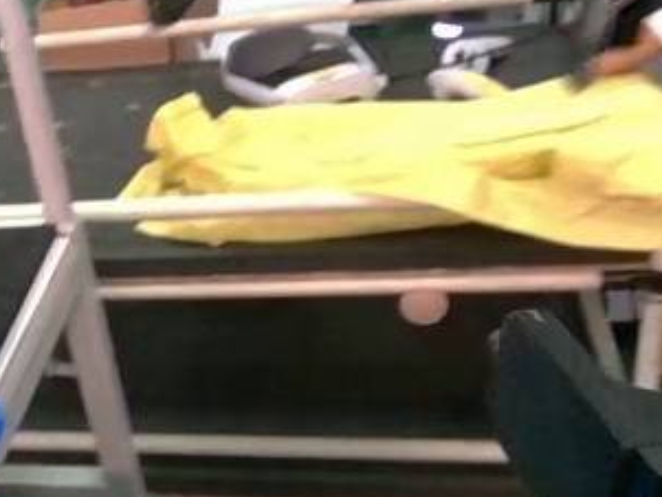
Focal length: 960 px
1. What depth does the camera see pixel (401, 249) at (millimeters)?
1168mm
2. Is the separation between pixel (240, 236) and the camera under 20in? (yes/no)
no
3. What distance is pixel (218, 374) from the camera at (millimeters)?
1509mm
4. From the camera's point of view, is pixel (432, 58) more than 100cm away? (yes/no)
yes
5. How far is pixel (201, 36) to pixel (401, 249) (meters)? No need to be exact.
0.73m
